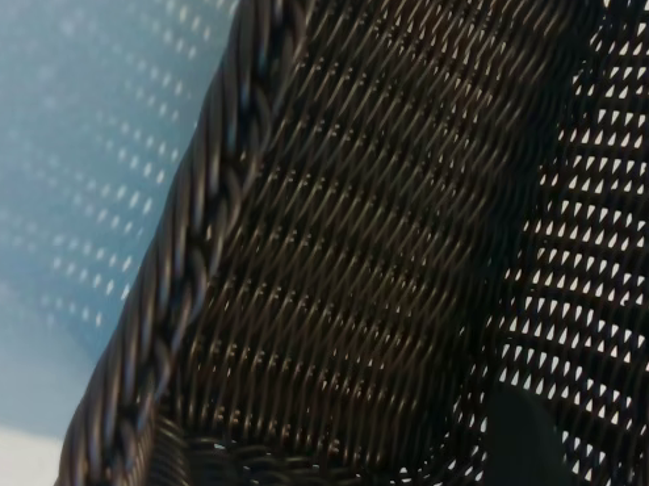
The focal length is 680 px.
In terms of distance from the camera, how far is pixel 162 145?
10.70 inches

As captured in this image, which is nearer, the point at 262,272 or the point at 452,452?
the point at 262,272

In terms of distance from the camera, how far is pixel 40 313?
26.8cm

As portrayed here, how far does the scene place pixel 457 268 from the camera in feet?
1.07

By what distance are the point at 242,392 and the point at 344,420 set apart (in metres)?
0.05

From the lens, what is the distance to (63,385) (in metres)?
0.28

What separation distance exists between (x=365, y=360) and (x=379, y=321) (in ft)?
0.06

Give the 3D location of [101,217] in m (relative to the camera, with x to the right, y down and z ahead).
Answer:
(-0.086, -0.010, 0.268)

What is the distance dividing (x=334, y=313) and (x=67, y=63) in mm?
146

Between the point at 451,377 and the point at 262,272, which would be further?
the point at 451,377

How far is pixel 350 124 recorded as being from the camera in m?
0.28

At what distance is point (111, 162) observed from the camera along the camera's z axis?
0.27 m

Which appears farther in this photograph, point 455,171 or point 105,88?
point 455,171

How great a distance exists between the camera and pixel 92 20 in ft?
0.82

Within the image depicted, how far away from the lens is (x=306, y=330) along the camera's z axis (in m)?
0.30

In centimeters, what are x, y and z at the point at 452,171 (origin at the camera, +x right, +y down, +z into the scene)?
(6.0, -3.3, 31.4)

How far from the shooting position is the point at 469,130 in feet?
1.03

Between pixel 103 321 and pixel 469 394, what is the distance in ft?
0.59

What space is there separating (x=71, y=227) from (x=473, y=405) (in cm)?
20.6

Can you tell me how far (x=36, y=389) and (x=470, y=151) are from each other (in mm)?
210

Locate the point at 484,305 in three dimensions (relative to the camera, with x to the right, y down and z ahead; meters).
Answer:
(0.080, 0.031, 0.341)
